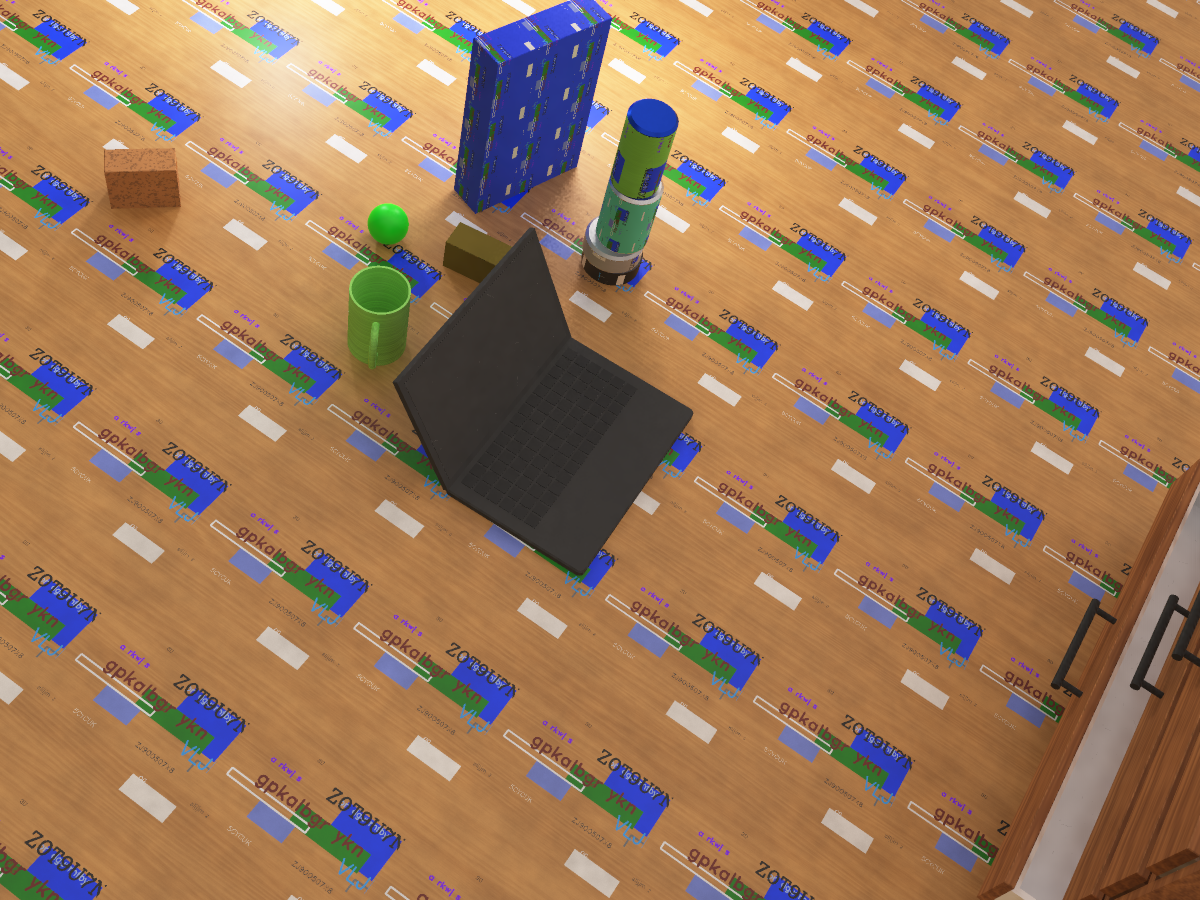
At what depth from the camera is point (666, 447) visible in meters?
1.761

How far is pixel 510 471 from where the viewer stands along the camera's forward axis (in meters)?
1.698

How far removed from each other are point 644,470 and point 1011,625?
517mm

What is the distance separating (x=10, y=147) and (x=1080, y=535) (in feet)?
5.134

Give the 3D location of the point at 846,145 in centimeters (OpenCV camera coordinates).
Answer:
(39.6, -48.9, 213.9)

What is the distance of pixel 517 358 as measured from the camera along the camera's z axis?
173.2 cm

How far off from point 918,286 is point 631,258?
466 millimetres

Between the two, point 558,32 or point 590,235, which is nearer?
point 558,32

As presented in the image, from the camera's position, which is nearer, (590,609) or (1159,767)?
(1159,767)

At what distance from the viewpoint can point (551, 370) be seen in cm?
179.1

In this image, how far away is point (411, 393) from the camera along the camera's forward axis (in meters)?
1.568

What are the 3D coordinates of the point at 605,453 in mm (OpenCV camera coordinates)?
(7, 5, 1739)

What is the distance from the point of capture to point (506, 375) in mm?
1720

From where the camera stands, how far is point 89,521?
1574 mm

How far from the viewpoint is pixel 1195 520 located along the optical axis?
1.747 metres

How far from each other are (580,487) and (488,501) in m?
0.121

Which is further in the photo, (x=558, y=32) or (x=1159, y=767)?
(x=558, y=32)
